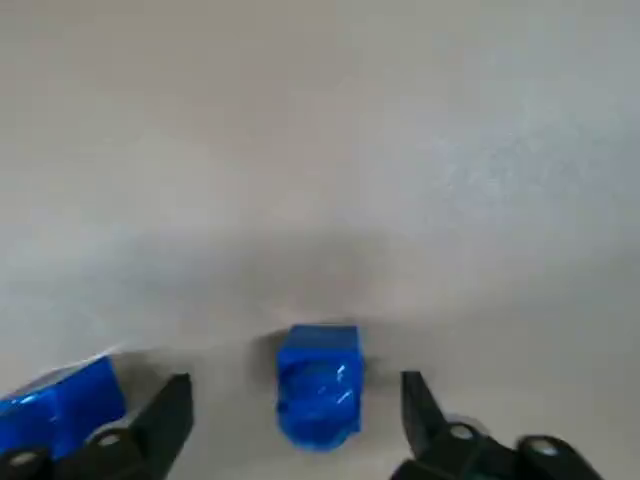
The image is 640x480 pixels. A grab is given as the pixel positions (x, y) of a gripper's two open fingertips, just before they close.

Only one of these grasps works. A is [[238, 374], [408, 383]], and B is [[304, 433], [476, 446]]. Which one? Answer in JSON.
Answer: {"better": "A", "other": "slips"}

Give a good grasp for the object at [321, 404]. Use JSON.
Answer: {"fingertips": [[260, 372], [385, 376]]}

